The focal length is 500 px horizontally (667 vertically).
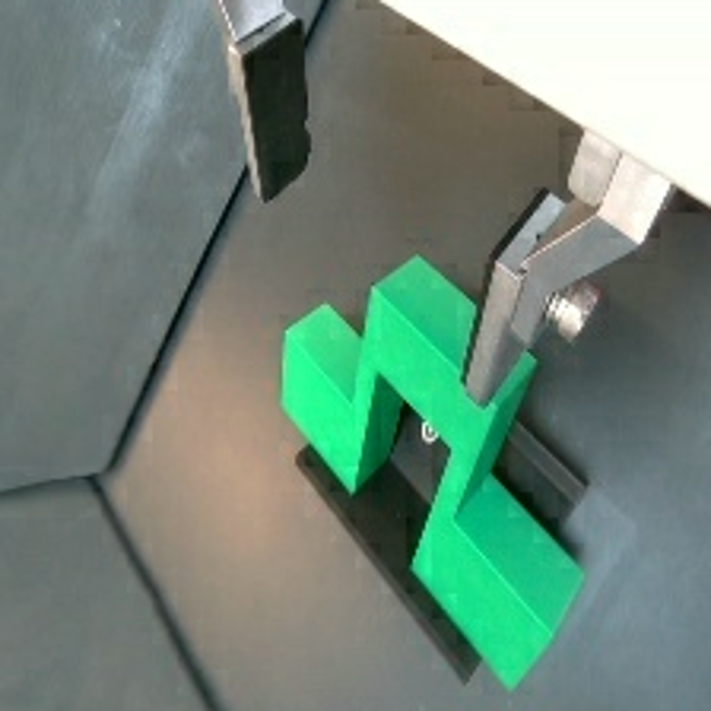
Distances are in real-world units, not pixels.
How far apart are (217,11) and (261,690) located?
291 mm

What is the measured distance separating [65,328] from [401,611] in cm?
27.6

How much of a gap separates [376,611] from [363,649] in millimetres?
19

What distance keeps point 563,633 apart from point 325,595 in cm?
13.3

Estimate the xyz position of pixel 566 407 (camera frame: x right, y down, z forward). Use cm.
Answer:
(10.6, 2.0, 25.0)

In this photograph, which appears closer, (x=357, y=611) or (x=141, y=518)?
(x=357, y=611)

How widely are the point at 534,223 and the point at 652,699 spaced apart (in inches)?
7.73

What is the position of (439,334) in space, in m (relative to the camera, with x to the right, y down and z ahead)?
(0.032, -0.006, 0.189)

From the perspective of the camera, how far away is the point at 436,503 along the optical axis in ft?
0.700

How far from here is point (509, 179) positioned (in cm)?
27.4

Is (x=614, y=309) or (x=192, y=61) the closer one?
(x=614, y=309)

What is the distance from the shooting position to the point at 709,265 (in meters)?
0.229

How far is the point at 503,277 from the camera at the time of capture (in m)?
0.115

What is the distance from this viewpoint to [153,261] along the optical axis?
353 mm

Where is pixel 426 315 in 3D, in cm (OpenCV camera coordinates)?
(2.8, -1.2, 19.4)

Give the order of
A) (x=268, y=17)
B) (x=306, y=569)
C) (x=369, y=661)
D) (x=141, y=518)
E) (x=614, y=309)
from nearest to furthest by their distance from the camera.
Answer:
1. (x=268, y=17)
2. (x=614, y=309)
3. (x=369, y=661)
4. (x=306, y=569)
5. (x=141, y=518)

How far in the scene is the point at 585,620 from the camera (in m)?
0.236

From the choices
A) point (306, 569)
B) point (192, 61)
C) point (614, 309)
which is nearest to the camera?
point (614, 309)

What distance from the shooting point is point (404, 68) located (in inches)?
12.18

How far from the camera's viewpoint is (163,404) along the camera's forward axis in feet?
1.218

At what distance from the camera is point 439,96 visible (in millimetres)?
297

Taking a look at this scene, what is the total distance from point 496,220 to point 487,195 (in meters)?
0.013

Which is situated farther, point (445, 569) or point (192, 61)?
point (192, 61)
